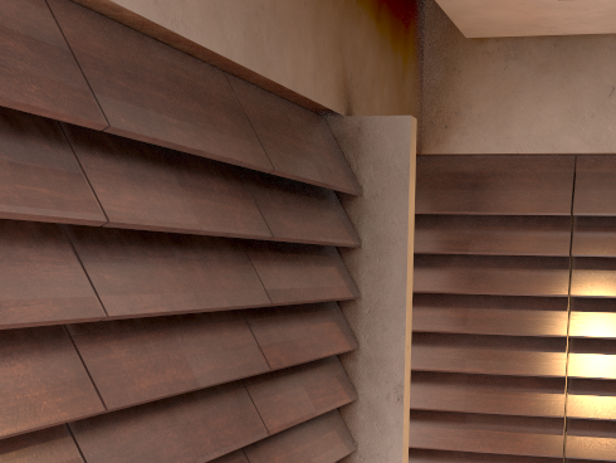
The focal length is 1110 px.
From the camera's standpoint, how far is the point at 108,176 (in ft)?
7.80

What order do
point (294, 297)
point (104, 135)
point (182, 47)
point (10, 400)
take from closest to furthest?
point (10, 400)
point (104, 135)
point (182, 47)
point (294, 297)

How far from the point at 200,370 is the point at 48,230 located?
2.21ft

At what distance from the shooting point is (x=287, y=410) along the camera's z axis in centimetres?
340

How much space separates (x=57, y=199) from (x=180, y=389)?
67 cm

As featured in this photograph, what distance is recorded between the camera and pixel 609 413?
5.08 metres

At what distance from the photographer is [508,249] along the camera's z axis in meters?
5.24

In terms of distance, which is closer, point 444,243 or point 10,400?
point 10,400

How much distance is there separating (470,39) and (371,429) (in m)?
2.18

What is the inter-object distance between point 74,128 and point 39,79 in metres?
0.28

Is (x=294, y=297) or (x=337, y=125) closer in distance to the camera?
(x=294, y=297)

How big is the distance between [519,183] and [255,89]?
7.15 ft

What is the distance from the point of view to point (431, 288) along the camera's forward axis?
17.5 feet

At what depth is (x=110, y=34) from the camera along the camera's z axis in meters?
2.55

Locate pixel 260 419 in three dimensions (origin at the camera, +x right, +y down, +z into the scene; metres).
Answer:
(-0.14, 0.54, 3.18)

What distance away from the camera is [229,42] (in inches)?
121

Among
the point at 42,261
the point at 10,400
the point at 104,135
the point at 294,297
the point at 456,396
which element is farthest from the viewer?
the point at 456,396

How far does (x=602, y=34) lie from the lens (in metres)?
5.22

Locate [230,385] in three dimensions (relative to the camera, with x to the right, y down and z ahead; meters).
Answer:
(-0.22, 0.43, 3.11)

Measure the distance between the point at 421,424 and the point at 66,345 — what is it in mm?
3390

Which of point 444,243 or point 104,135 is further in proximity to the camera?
point 444,243

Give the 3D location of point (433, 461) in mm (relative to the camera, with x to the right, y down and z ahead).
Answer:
(612, 1123, 5373)

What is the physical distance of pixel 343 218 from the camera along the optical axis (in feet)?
13.4
